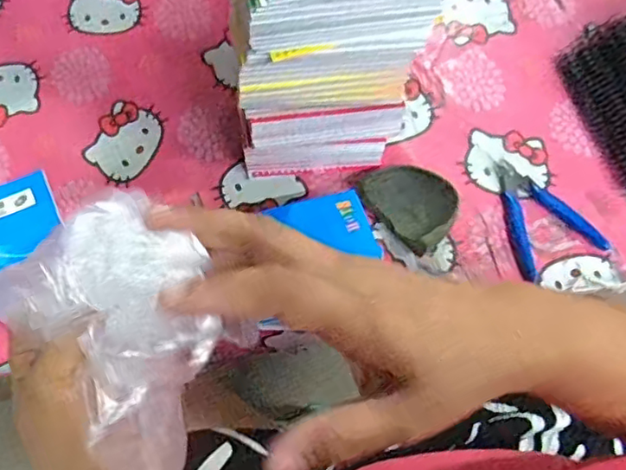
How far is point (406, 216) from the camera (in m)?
0.546
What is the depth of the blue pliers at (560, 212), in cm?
56.2
